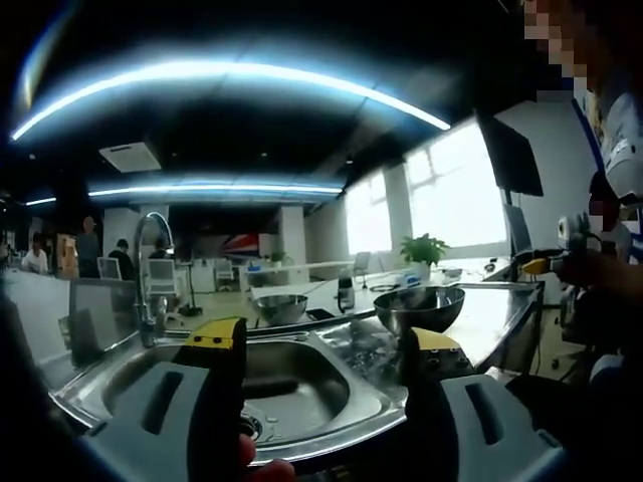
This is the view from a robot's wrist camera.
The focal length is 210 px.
Q1. What distance separates the dark bottle at (344, 293) from the camera?
A1. 0.9 meters

Q2. Do you think the potted plant at (425, 249) or the steel sink at (301, 396) is closer to the camera?
A2. the steel sink

Q3. is the steel desk at (492, 321) more distant from the lens than point (214, 95)
Yes or no?
A3. no

Q4. Tell me if point (484, 324) is farther away than point (183, 300). Yes or no?
A4. no

